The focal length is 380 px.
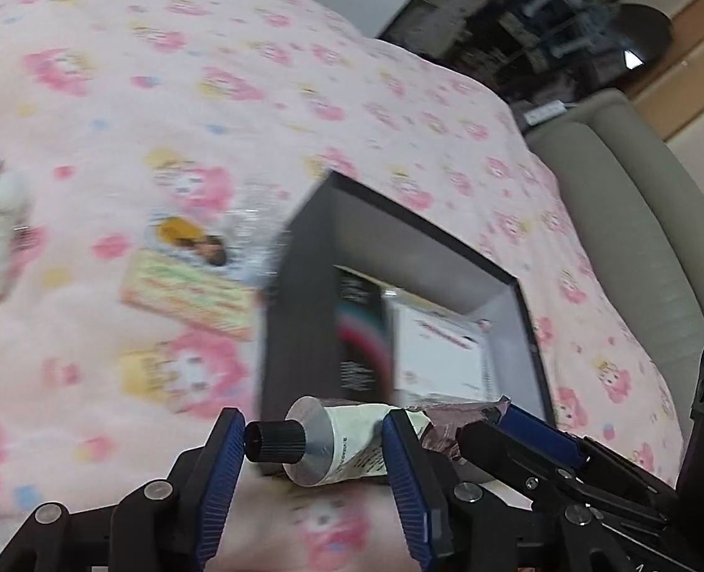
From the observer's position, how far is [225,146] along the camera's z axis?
397 mm

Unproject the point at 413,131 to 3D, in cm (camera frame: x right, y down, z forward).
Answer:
(13.5, -32.7, 76.1)

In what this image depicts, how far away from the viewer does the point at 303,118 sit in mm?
521

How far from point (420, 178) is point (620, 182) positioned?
2.888ft

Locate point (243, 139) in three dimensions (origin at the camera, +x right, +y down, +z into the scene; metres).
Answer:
(-0.123, -0.176, 0.420)

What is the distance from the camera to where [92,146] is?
0.930 ft

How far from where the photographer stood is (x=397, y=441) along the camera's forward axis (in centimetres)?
9.9

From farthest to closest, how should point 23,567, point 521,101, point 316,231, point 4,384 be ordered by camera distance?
point 521,101 → point 316,231 → point 4,384 → point 23,567

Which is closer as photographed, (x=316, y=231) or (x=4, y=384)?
(x=4, y=384)

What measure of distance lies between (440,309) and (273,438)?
372 mm

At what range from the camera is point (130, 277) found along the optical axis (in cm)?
25.8

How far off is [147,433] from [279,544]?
120 millimetres

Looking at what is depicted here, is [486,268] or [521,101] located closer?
[486,268]

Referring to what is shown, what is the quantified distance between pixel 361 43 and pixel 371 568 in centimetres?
106.5

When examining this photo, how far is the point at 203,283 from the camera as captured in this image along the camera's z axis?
299mm

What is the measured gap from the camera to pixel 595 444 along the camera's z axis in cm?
17.7

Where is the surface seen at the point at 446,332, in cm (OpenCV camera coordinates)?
(10.6, 5.0, 41.9)

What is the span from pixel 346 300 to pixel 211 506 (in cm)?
28.2

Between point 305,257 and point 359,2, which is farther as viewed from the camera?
point 359,2

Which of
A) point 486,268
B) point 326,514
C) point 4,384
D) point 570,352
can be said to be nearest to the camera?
point 4,384

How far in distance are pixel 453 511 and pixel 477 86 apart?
1308 millimetres

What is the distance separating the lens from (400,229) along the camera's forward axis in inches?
15.45

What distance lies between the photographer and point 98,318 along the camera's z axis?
0.229 m
